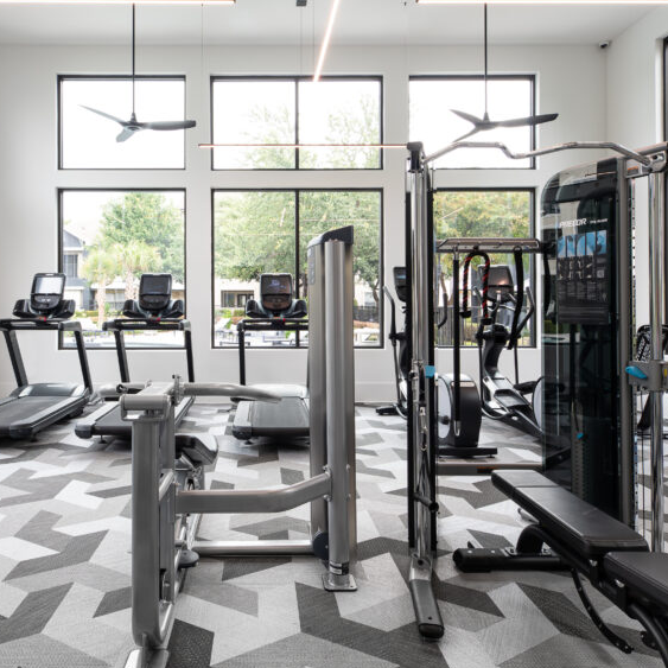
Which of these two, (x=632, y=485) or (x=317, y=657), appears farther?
(x=632, y=485)

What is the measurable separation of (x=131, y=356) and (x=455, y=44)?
19.0ft

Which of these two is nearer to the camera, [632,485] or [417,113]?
[632,485]

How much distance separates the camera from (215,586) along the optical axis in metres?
2.21

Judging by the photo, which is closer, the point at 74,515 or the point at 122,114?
the point at 74,515

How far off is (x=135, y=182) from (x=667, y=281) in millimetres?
6475

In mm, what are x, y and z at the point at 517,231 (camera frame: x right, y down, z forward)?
(2393, -1345, 6842)

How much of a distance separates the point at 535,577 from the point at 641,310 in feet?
16.6

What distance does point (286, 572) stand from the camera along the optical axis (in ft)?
7.75

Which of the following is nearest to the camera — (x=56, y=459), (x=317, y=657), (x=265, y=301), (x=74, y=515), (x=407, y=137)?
(x=317, y=657)

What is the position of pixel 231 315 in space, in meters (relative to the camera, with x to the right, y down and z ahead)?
(-1.36, -0.25, 6.61)

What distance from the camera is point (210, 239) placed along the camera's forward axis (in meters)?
6.41

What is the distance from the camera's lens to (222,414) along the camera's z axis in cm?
577

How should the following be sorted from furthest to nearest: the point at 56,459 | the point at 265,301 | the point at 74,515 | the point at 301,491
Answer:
the point at 265,301 → the point at 56,459 → the point at 74,515 → the point at 301,491

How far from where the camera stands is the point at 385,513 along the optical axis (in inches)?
122

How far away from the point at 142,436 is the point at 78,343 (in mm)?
4465

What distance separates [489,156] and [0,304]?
6.61 metres

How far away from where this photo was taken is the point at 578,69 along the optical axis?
678 centimetres

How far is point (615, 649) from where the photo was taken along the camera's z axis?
6.26 feet

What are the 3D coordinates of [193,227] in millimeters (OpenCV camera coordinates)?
(-1809, -1376, 6384)

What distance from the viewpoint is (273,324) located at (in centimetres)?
558

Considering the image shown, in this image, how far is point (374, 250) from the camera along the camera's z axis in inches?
265

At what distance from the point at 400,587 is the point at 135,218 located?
5652 mm
